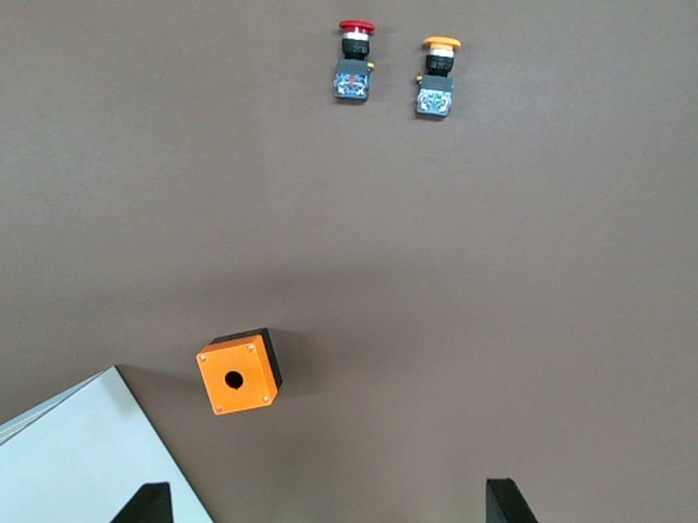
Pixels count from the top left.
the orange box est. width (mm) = 86
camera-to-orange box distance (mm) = 611
